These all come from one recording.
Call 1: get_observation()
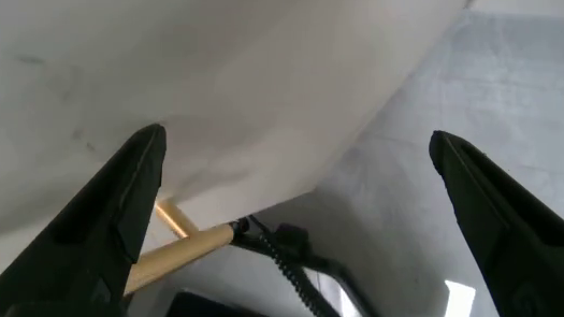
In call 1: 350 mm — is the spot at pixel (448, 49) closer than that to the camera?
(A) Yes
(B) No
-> B
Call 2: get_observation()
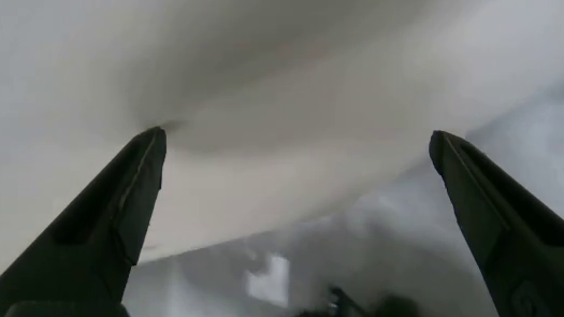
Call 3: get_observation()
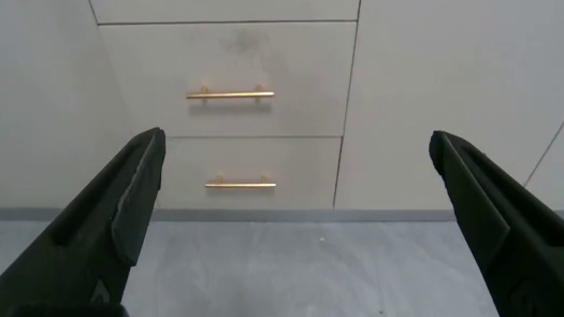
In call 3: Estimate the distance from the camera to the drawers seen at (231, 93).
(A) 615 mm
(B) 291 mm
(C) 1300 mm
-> A
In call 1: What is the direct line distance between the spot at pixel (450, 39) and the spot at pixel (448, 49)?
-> 16 mm
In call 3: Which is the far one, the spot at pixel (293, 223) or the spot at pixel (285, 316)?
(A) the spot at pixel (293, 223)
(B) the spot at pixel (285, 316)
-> A
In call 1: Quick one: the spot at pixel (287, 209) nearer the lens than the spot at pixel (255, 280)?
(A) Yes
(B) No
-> B
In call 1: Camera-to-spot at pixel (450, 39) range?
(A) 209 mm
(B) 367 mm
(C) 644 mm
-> C
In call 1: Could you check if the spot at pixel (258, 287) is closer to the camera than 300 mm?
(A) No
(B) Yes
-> A
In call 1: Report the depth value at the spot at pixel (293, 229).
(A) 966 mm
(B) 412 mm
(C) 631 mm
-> C
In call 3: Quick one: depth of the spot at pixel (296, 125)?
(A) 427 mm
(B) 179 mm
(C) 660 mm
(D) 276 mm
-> C
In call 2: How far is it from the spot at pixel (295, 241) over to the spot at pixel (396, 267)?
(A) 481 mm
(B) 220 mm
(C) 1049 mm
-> B
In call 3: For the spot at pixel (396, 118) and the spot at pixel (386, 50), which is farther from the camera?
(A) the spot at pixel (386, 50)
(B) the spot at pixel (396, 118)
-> B
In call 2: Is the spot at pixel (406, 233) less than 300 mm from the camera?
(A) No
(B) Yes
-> A
